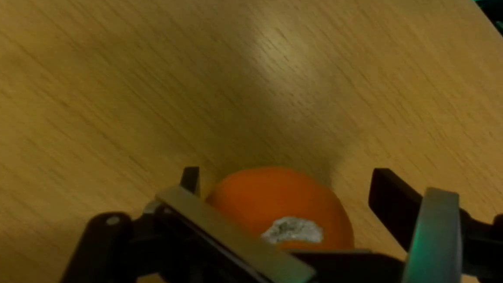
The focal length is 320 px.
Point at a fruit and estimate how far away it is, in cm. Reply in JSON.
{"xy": [276, 202], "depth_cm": 13.0}
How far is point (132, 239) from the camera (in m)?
0.104
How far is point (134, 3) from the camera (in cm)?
16.2
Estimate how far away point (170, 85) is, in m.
0.169
